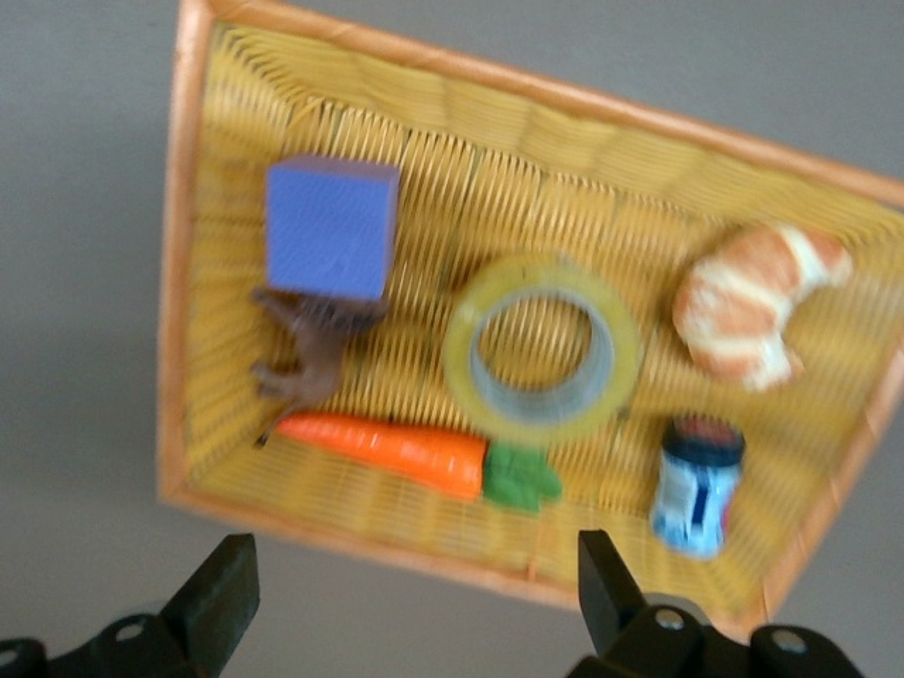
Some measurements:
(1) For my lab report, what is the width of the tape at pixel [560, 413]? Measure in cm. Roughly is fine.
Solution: 11 centimetres wide.
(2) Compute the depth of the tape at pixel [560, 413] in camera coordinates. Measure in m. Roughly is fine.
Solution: I'd say 0.33 metres.
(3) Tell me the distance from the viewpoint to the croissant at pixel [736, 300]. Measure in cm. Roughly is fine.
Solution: Approximately 29 centimetres.
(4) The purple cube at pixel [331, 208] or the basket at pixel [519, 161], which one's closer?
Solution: Should be the purple cube.
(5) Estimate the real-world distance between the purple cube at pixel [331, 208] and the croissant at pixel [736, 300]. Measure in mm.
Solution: I get 219 millimetres.
